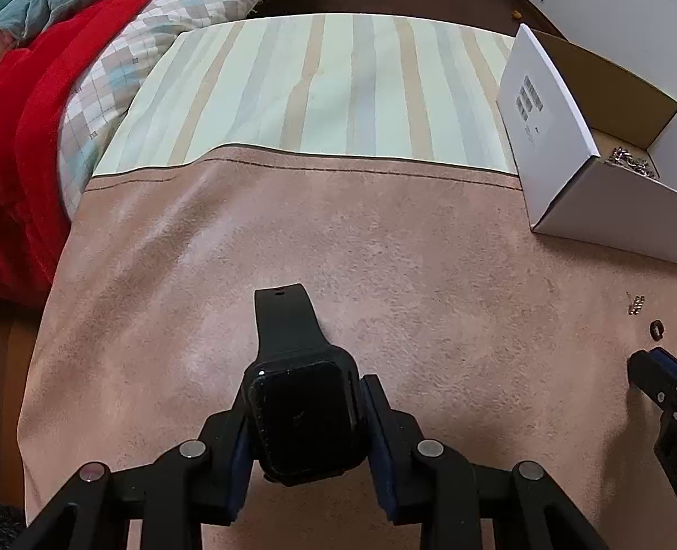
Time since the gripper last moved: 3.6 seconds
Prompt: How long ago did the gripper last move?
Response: The gripper last moved 3.6 seconds ago.

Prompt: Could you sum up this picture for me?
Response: A black gripper holds a dark smartwatch over a pinkish-brown covering with a pale striped section, with an open white box holding some metal bits at the upper right.

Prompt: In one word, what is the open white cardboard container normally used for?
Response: Storage

Prompt: how far away is the pink mat at (363, 262) from the black smartwatch at (304, 424)
In centimeters, please.
Response: 9.5

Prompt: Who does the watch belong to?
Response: I can't tell from the photo who owns the watch.

Prompt: Compute the norm of the vector from the striped cloth at (307, 84) to the spot at pixel (541, 268). In centimeters, please.
Response: 19.3

